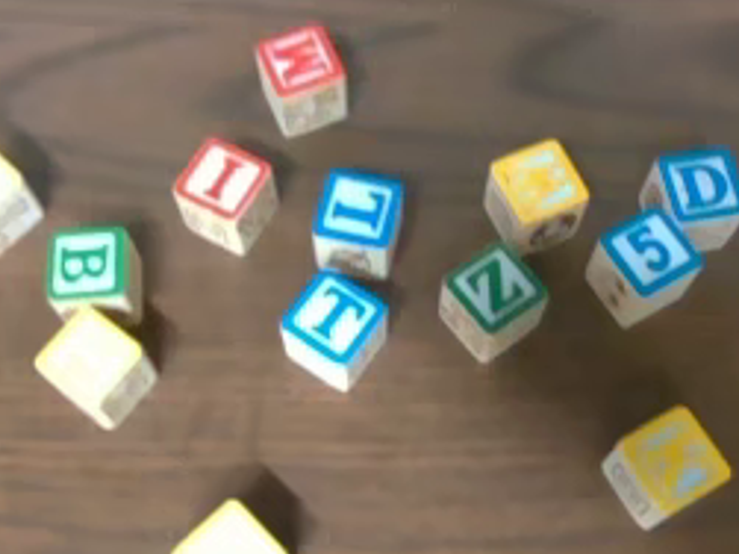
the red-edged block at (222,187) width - 0.038 m
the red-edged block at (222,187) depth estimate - 0.377 m
